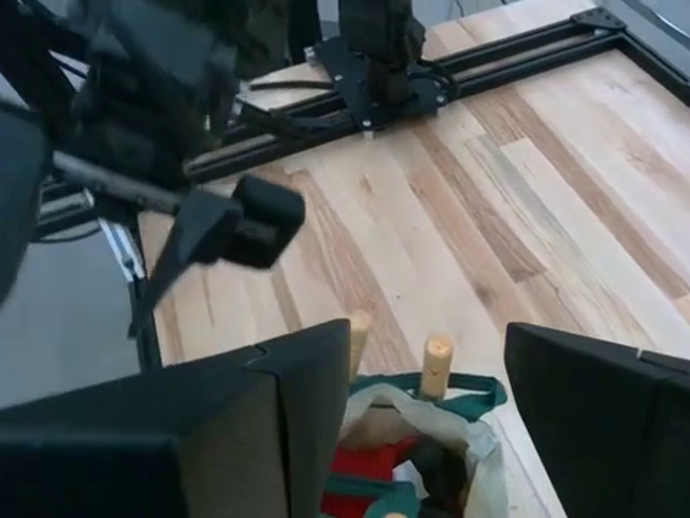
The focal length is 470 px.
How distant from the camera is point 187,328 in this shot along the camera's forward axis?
1.625 feet

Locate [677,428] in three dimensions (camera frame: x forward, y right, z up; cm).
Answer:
(5.6, 4.3, -2.2)

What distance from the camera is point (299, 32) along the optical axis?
84.2 centimetres

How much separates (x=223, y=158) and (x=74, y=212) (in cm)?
18.6

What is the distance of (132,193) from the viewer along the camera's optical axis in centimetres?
24.9

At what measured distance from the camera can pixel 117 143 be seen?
0.794 feet

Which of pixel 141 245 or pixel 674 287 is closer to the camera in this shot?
pixel 674 287

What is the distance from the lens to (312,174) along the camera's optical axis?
0.595m

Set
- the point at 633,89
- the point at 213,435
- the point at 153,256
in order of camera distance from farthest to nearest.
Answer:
1. the point at 633,89
2. the point at 153,256
3. the point at 213,435

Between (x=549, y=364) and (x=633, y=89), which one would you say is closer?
(x=549, y=364)

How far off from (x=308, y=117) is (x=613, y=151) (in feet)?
1.290

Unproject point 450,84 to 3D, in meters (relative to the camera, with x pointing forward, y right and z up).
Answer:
(0.624, 0.145, 0.239)

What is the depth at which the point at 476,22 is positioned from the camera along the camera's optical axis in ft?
2.394

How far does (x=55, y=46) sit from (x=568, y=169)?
55.0 cm

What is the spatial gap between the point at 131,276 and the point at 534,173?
19.05 inches

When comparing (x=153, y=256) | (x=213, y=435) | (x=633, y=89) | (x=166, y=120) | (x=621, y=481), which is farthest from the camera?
(x=633, y=89)

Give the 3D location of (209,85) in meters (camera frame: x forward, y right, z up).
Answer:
(0.229, -0.065, 0.083)

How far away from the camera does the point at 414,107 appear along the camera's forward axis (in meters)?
0.611

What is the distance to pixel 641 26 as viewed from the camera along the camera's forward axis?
2.143 meters

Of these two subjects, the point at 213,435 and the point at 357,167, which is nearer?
the point at 213,435

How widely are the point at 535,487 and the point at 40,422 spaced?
41.7 cm

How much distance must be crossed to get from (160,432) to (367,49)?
581 millimetres

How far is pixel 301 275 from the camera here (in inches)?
20.28
